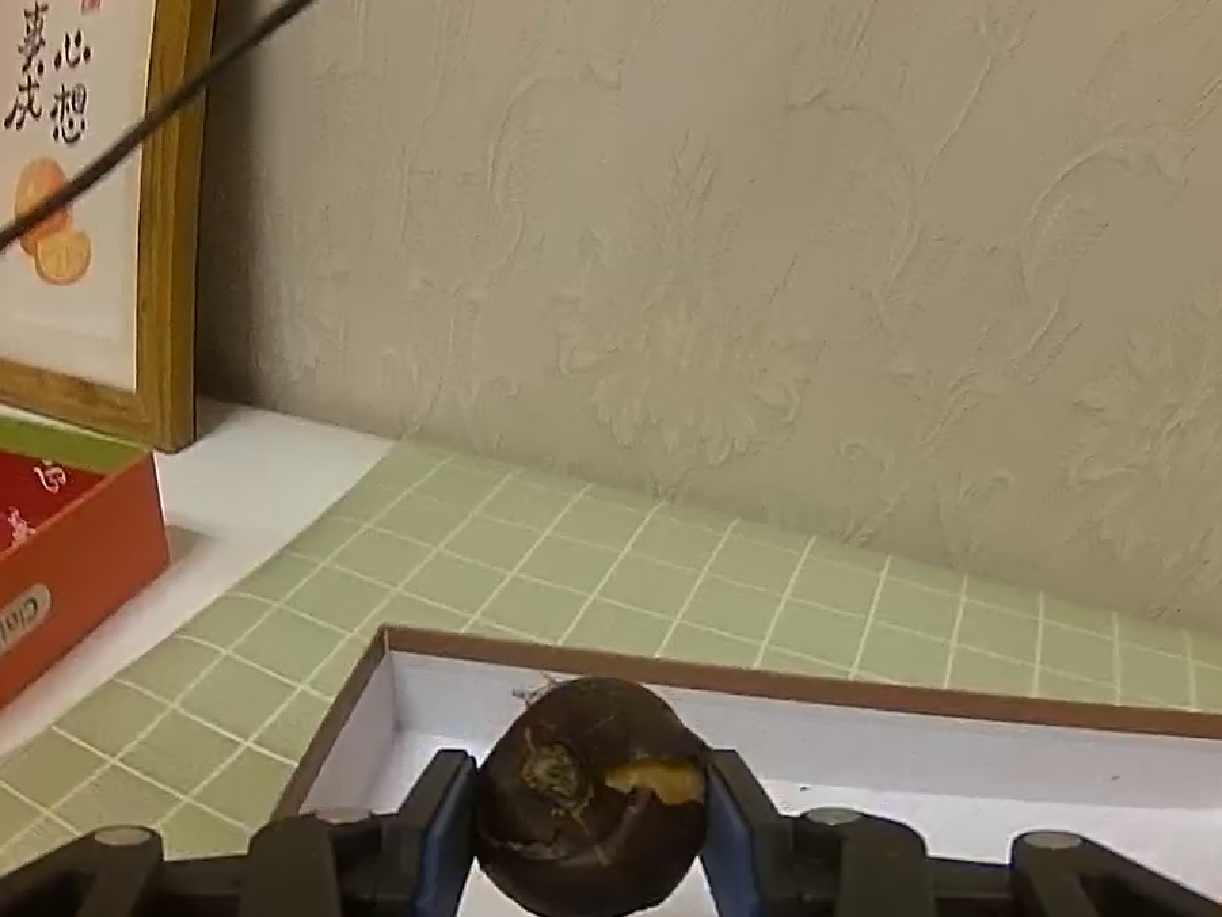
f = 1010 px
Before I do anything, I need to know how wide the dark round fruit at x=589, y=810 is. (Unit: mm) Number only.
33

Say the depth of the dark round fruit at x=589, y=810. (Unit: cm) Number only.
13.8

